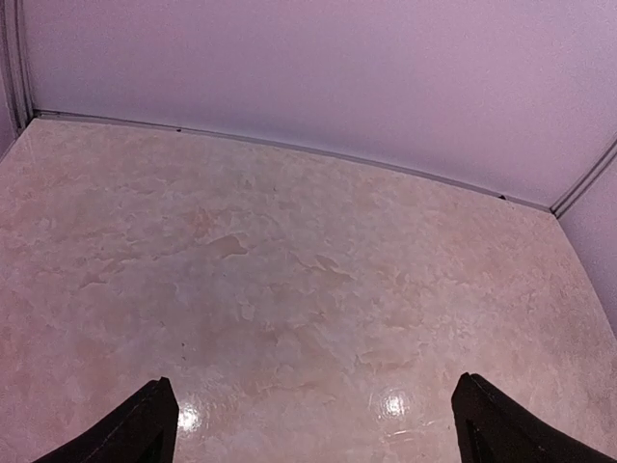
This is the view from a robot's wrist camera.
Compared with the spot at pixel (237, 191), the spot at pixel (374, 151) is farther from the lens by 16 centimeters.
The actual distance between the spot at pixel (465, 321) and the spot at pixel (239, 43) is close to 47 centimeters.
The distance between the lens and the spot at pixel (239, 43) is 40 centimeters.
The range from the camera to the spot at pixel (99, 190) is 35 centimeters.
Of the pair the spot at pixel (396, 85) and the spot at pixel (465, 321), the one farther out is the spot at pixel (396, 85).
